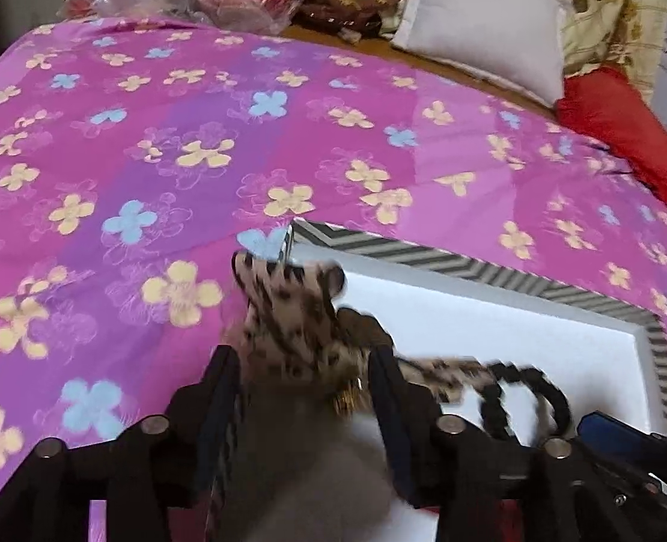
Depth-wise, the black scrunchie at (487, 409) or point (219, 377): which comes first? point (219, 377)
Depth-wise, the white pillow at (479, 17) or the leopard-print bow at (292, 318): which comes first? leopard-print bow
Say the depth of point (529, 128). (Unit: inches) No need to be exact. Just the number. 17
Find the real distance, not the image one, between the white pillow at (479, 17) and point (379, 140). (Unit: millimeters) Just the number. 532
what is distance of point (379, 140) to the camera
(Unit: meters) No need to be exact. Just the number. 0.34
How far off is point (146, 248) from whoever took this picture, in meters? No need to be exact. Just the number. 0.22
